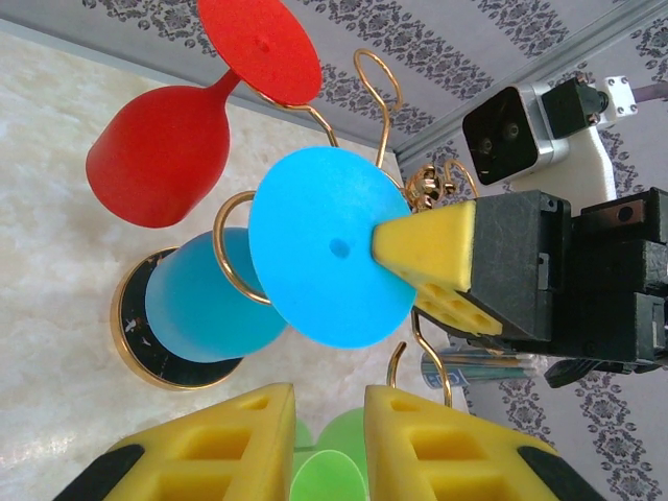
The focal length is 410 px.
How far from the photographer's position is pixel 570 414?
0.706 meters

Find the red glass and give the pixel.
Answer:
(163, 150)

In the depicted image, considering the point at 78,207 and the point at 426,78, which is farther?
the point at 426,78

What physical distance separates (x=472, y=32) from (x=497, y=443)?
2.350 ft

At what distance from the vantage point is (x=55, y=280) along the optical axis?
379 mm

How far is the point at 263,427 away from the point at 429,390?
69.8 cm

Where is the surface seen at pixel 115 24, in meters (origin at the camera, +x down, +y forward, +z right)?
(-0.275, 0.487, -0.254)

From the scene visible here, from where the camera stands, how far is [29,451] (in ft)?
1.071

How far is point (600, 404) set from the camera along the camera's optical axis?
674 mm

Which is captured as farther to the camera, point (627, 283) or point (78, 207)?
point (78, 207)

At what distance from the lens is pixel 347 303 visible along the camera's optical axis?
0.149 meters

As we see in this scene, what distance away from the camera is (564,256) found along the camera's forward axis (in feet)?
0.558

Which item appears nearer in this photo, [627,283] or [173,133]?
[627,283]

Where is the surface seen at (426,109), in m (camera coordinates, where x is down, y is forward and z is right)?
(-0.290, 0.818, 0.198)

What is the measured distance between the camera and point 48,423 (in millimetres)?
340

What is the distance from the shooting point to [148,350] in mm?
396

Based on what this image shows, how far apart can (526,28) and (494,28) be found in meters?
0.061

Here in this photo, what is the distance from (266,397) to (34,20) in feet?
1.876
